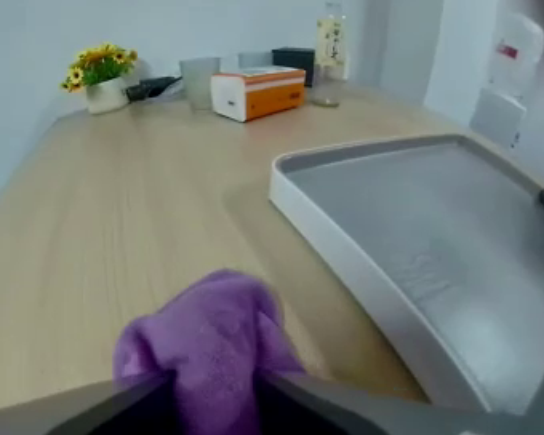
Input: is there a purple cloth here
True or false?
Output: True.
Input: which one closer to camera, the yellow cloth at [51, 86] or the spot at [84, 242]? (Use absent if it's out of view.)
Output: absent
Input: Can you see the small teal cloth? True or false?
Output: False.
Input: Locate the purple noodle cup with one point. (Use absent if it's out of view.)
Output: absent
